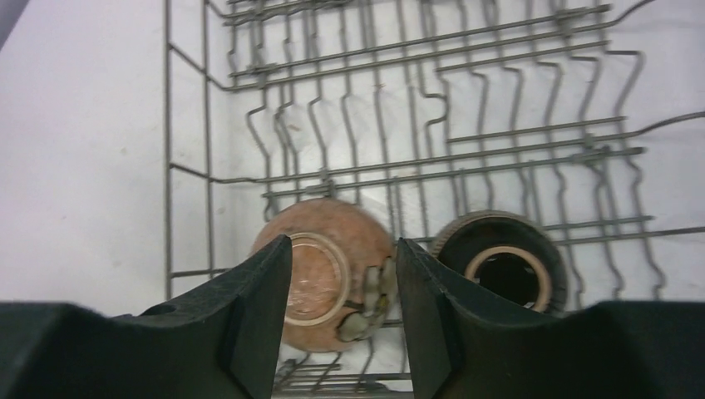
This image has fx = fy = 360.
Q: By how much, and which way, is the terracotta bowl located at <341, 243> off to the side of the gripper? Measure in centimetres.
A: 0.3 cm to the left, more or less.
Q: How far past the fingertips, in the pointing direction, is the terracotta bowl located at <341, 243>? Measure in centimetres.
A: 6.1 cm.
